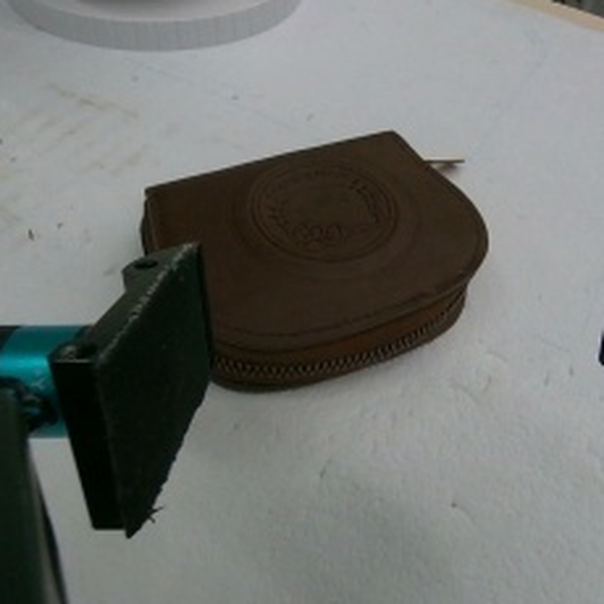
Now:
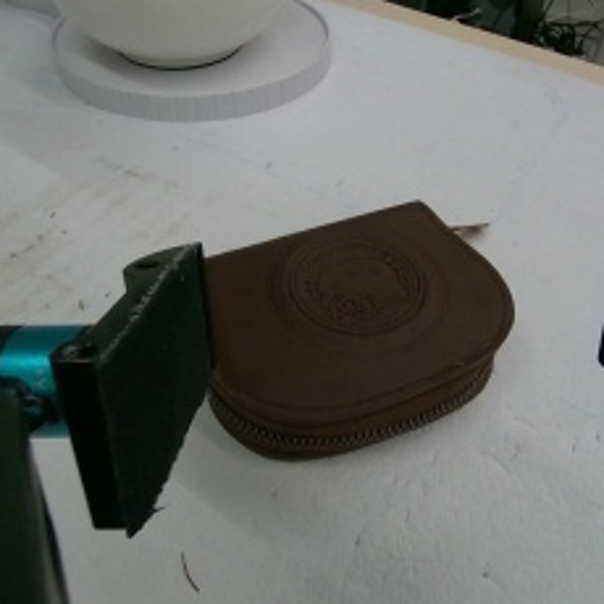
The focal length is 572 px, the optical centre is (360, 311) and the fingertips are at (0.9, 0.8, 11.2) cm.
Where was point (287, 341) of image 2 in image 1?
[249, 267]
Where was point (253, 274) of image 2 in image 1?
[214, 200]
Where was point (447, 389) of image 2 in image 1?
[418, 318]
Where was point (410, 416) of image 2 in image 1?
[379, 345]
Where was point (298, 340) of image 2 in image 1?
[261, 265]
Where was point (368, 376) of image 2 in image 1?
[335, 303]
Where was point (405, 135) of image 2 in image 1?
[380, 69]
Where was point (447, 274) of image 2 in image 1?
[420, 204]
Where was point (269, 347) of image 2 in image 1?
[230, 273]
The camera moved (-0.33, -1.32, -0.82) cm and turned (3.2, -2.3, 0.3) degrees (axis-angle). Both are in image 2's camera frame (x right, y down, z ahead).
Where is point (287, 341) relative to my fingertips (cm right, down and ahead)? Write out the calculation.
Same point in image 1: (249, 267)
Lens distortion: small
Corrected for the turn = (249, 267) rotated by (-3.2, 2.3, -0.3) degrees = (273, 300)
Parallax in y = 300 − 341 = -41 px
Pixels from centre = 300 − 311 = -11 px
Depth = (focal length × move down − pixels from centre × move ahead) / parallax = (572 × (-1.32) − (-11) × (-0.82)) / (-41) = (-755.04 − 9.02) / (-41) = -764.06 / (-41) = 18.6 cm
Right of the camera = (x − centre x) × depth / focal length = (287 − 360) × 18.6 / 572 = -2.4 cm
Down from the camera = (y − centre y) × depth / focal length = (341 − 311) × 18.6 / 572 = 1.0 cm
Offset = (right, down, depth) − fingertips = (-2.4, 1.0, 18.6) − (0.9, 0.8, 11.2) = (-3.3, 0.2, 7.4) cm
Between the fingers? no
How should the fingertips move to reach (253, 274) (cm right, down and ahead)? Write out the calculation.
Same point in image 1: (214, 200)
Lens distortion: small
Corrected for the turn = (214, 200) rotated by (-3.2, 2.3, -0.3) degrees = (239, 234)
Parallax in y = 234 − 274 = -40 px
Pixels from centre = 234 − 311 = -77 px
Depth = (focal length × move down − pixels from centre × move ahead) / parallax = (572 × (-1.32) − (-77) × (-0.82)) / (-40) = (-755.04 − 63.14) / (-40) = -818.18 / (-40) = 20.5 cm
Right of the camera = (x − centre x) × depth / focal length = (253 − 360) × 20.5 / 572 = -3.8 cm
Down from the camera = (y − centre y) × depth / focal length = (274 − 311) × 20.5 / 572 = -1.3 cm
Offset = (right, down, depth) − fingertips = (-3.8, -1.3, 20.5) − (0.9, 0.8, 11.2) = (-4.7, -2.1, 9.3) cm
Between the fingers? no
